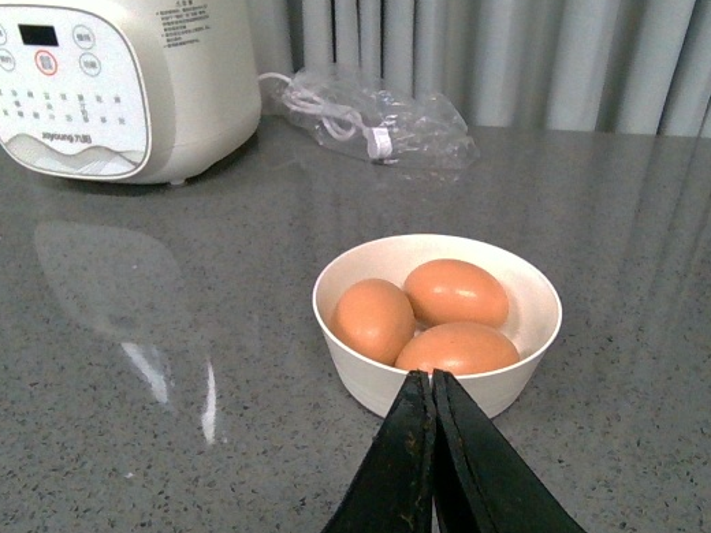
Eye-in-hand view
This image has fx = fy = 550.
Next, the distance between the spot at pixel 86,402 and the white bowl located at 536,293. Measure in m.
roughly 0.23 metres
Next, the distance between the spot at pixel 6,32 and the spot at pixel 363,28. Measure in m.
roughly 0.36 metres
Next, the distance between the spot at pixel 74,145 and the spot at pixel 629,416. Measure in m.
roughly 0.44 metres
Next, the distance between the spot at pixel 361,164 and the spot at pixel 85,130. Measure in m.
roughly 0.25 metres
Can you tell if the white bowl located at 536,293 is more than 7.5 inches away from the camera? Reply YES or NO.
YES
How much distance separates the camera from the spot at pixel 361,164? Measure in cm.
roughly 55 centimetres
